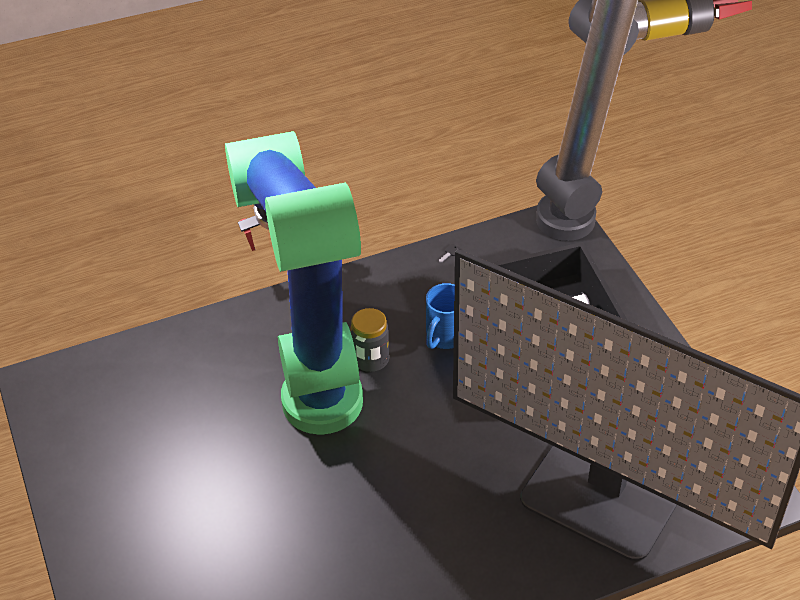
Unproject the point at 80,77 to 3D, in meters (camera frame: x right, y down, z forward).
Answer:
(-1.035, -0.721, 4.299)

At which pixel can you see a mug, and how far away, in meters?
(440,316), 2.264 meters

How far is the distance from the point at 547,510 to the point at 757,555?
45.24 inches

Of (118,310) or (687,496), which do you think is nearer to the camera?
(687,496)

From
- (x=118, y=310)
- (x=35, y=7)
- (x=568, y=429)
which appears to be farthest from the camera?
(x=35, y=7)

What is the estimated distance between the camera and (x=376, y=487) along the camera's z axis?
212.7cm

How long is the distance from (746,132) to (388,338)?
2158mm

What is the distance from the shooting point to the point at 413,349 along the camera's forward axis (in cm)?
232.4

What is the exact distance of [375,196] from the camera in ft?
12.74

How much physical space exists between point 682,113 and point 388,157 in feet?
3.05

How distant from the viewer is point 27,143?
407.9cm

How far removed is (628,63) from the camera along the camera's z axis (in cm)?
429.1

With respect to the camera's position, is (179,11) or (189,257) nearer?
(189,257)

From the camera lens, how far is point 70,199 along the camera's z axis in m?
3.90

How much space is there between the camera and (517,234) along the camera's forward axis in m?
2.52

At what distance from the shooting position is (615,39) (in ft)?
7.29

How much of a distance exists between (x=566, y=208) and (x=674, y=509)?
61.9 centimetres

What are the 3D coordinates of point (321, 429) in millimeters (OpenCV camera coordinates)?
(-129, 213, 2187)
